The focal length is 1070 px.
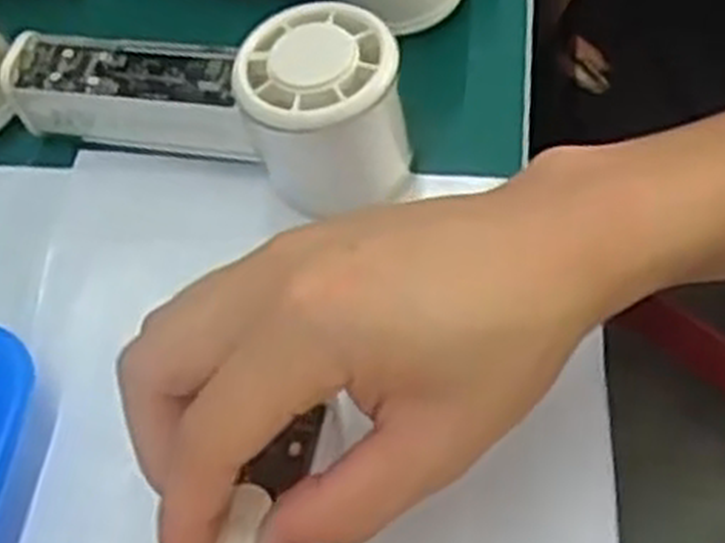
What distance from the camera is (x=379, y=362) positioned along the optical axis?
249mm

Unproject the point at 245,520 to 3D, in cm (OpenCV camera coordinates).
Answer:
(-3.1, 6.6, 28.7)

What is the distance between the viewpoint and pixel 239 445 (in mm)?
255

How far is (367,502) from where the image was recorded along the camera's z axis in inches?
10.46

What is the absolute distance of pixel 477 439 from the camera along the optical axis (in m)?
0.263

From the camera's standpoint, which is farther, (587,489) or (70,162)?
(70,162)

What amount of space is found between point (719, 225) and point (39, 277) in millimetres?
246

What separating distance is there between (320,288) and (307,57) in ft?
0.467

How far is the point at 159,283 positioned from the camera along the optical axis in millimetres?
395

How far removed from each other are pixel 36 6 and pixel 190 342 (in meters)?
0.280

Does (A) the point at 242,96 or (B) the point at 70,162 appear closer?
(A) the point at 242,96

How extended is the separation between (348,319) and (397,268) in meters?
0.020

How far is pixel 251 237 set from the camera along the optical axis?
15.76 inches

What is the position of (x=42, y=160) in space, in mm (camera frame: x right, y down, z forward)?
(-126, -44, 431)

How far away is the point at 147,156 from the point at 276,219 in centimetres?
6.0

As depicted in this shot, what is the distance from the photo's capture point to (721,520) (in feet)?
3.536

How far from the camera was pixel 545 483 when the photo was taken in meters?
0.347

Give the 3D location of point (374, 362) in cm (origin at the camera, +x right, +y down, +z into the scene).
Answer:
(0.3, 2.1, 24.9)

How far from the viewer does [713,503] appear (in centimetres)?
107.9

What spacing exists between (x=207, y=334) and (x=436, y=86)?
0.717 ft

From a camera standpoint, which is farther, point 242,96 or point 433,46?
point 433,46
